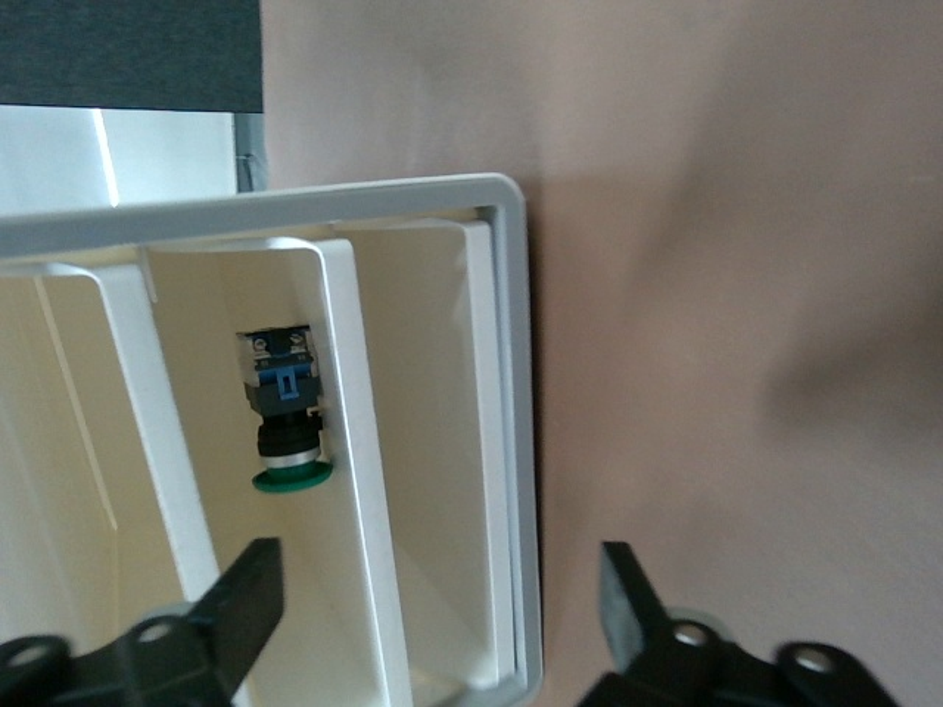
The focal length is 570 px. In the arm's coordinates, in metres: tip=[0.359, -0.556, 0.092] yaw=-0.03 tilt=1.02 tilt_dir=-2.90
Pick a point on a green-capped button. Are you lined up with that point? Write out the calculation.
Green-capped button: pixel (288, 419)
Going straight down, the gripper lands at: (667, 477)
Gap right in the image ≈ -0.146 m
Gap up in the image ≈ -0.003 m
Image right, in the arm's axes = (cos(yaw), sin(yaw)) = (cos(-0.03), sin(-0.03)) = (1.000, -0.030)
Image up, in the arm's axes = (-sin(yaw), cos(yaw)) = (0.030, 1.000)
Move = gap right × image right + gap up × image up = -0.146 × (1.000, -0.030) + (-0.003) × (0.030, 1.000) = (-0.146, 0.001) m
Target = tip + move = (0.359, -0.556) + (-0.146, 0.001) = (0.213, -0.555) m
Length of the move = √((-0.146)² + 0.001²) = 0.146 m
Lined up (within 0.02 m)? 0.146 ≥ 0.02, so no
